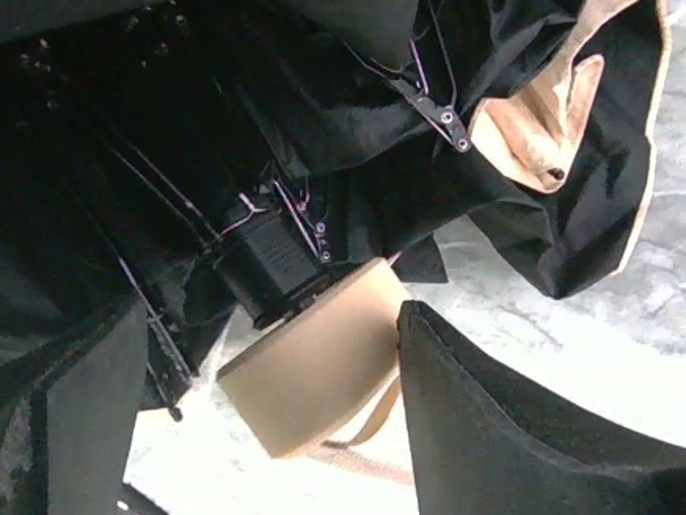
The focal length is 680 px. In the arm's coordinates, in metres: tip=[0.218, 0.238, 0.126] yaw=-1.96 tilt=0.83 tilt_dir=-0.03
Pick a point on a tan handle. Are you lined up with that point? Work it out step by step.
Tan handle: pixel (317, 372)
Where the gripper would land if lowered vertically: (270, 313)
Gap right in the image ≈ 0.014 m
Gap up in the image ≈ -0.010 m
Image right, in the arm's axes = (cos(yaw), sin(yaw)) = (cos(-1.96), sin(-1.96)) = (-0.379, -0.925)
Image up, in the arm's axes = (-sin(yaw), cos(yaw)) = (0.925, -0.379)
Move = gap right · image right + gap up · image up = 0.014 · (-0.379, -0.925) + (-0.010) · (0.925, -0.379) = (-0.015, -0.009) m
Target = tip + move = (0.218, 0.238) + (-0.015, -0.009) = (0.203, 0.229) m
Distance to move = √((-0.015)² + (-0.009)²) = 0.017 m
Lined up (within 0.02 m)? 0.017 < 0.02, so yes
